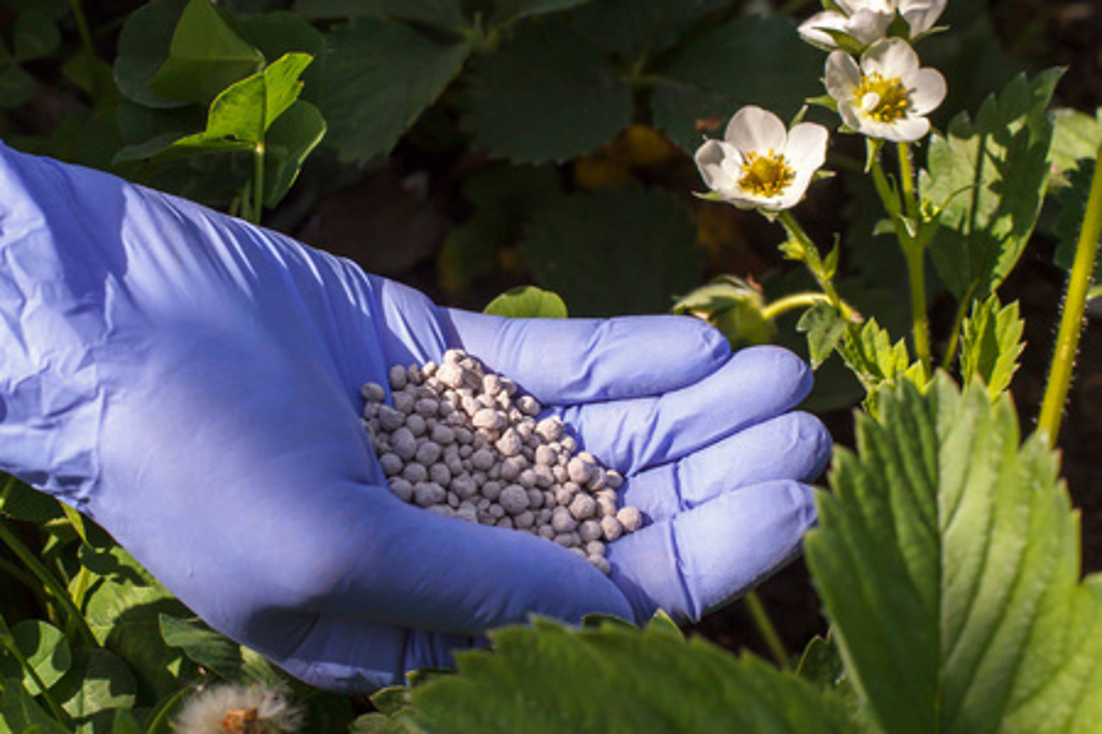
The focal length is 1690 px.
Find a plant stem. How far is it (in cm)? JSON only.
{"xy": [909, 245], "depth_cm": 37.9}
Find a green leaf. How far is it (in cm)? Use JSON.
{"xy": [990, 184], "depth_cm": 41.1}
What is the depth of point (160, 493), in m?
0.331
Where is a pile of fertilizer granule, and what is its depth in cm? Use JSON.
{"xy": [491, 456], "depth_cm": 37.9}
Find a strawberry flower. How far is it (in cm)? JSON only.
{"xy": [762, 160], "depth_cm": 37.7}
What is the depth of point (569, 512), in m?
0.376
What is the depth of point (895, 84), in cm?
36.9
